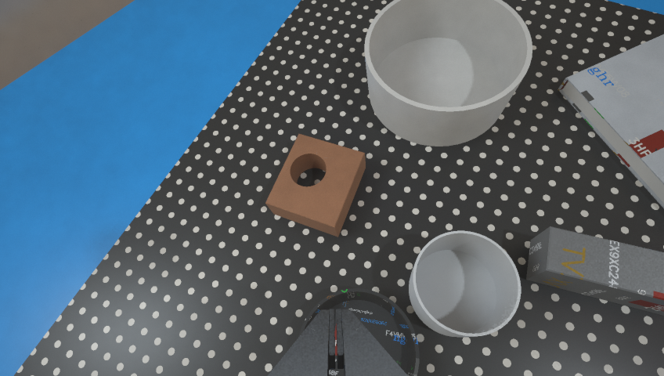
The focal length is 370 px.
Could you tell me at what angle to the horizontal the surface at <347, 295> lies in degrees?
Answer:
75
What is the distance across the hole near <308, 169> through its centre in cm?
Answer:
3
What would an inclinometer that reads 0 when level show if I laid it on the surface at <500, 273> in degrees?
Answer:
89
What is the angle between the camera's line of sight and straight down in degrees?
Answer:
24
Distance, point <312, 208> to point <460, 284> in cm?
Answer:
11
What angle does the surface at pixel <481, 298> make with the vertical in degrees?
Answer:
90
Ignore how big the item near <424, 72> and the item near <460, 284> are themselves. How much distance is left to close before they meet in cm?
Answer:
8
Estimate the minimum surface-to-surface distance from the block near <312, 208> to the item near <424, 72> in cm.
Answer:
4
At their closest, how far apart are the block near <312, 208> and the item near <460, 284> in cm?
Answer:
6
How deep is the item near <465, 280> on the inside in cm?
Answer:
4
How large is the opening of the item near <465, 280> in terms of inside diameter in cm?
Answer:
6
